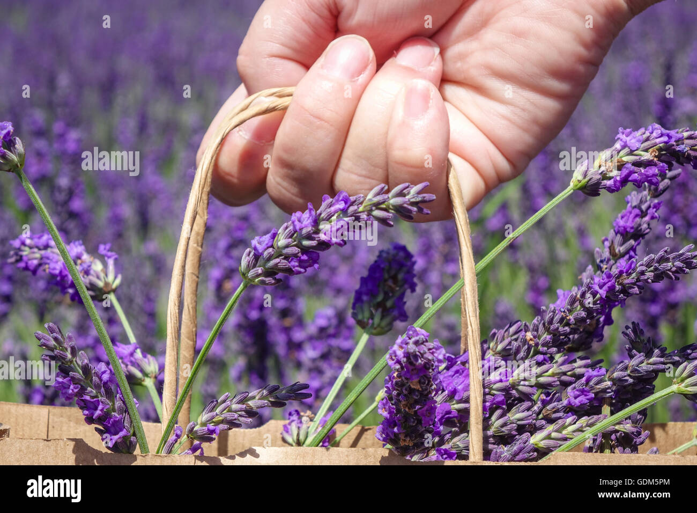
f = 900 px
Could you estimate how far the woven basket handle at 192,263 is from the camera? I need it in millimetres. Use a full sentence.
The range from the camera to the woven basket handle at 192,263 is 249 millimetres.
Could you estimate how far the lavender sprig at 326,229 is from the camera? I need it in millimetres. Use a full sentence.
The range from the camera to the lavender sprig at 326,229 is 222 millimetres.
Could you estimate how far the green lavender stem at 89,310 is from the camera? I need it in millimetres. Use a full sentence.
The range from the camera to the green lavender stem at 89,310 is 220 millimetres.
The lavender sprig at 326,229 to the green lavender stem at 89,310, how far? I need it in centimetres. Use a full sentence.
As the crow flies, the lavender sprig at 326,229 to the green lavender stem at 89,310 is 6.2 centimetres.
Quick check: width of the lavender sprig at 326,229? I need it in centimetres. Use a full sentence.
The width across the lavender sprig at 326,229 works out to 1.2 centimetres.
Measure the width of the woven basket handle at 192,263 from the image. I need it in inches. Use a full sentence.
The span of the woven basket handle at 192,263 from edge to edge is 3.2 inches.
